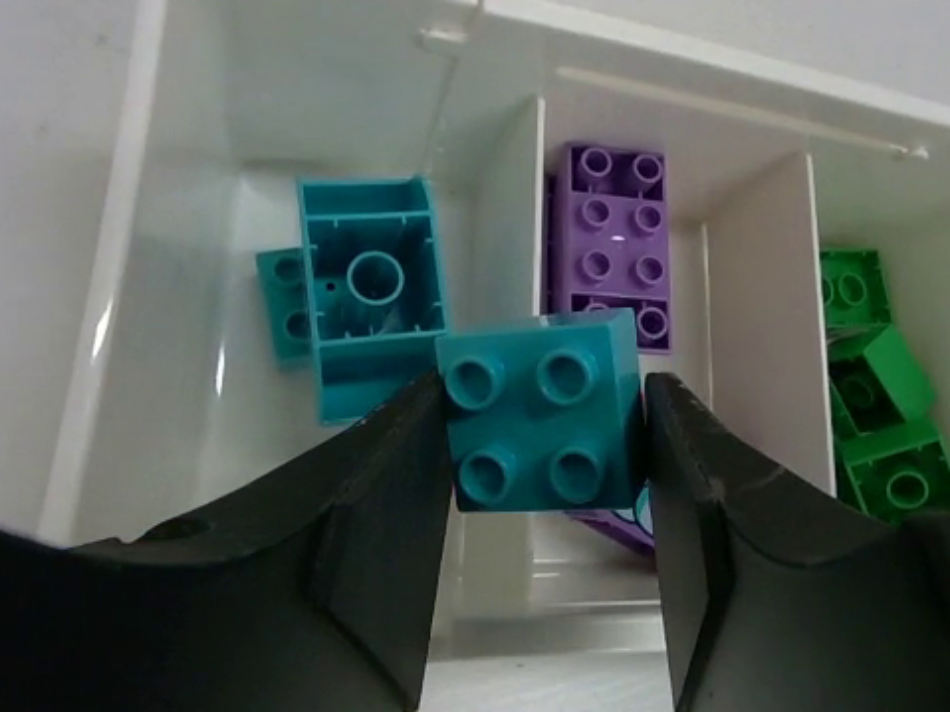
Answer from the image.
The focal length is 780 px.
Going to the green brick @ (895, 471) after the purple brick @ (609, 213), would the gripper head left or right?
Right.
If the green brick @ (895, 471) were slid straight toward the purple brick @ (609, 213), would it move left or right across the image?
Left.
If objects were handed over in order from the top of the image to the bottom, which of the purple brick @ (609, 213) or the green brick @ (895, 471) would be handed over last?
The green brick.
